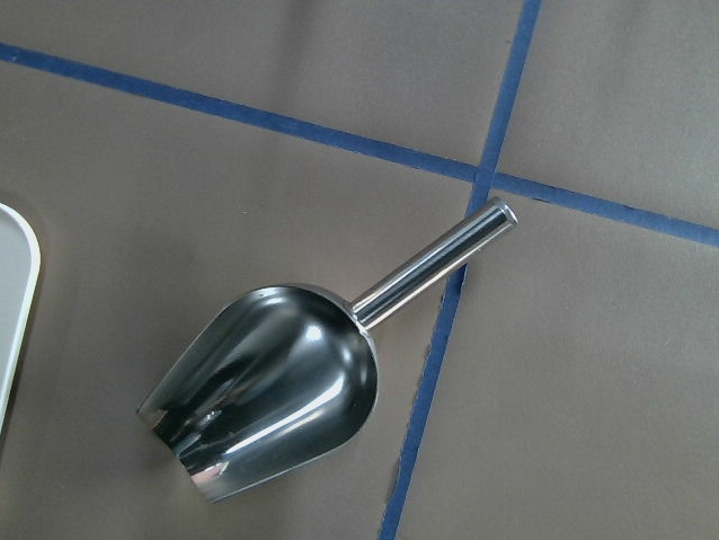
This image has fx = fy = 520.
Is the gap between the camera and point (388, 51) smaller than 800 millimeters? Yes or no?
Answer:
Yes.
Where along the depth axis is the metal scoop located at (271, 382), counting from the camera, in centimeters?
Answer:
Around 29.0 centimeters.
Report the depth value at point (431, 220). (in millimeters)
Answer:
Around 312 millimeters.
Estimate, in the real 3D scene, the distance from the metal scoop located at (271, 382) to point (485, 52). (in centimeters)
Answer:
Around 22.8 centimeters.
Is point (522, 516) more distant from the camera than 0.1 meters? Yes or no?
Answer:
Yes.
